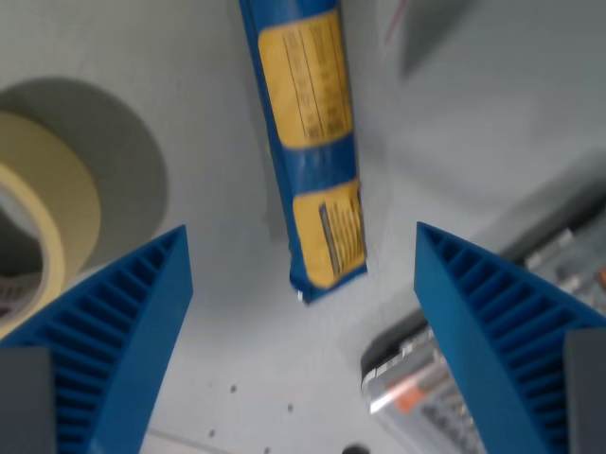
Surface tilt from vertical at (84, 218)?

0 deg

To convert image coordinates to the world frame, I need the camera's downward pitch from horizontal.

67 deg

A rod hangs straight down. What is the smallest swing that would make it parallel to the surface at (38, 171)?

1 deg

